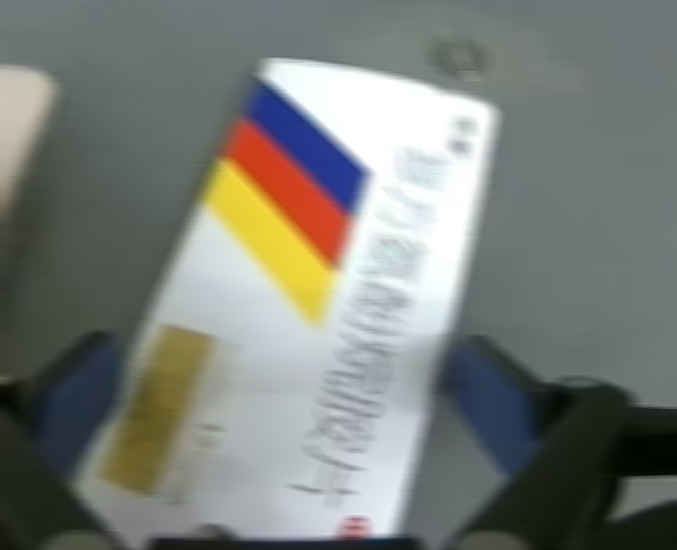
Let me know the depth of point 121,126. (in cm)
23.0cm
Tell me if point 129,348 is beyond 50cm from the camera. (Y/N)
N
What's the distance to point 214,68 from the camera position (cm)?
24.2cm
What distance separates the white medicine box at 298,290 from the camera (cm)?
19.4cm
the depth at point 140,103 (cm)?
23.4cm
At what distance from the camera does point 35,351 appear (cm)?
19.4cm
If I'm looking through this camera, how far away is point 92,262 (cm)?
20.7cm
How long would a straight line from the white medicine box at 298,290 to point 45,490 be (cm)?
13.0cm
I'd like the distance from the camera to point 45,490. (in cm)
6.7cm
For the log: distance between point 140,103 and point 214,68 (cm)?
3.0cm
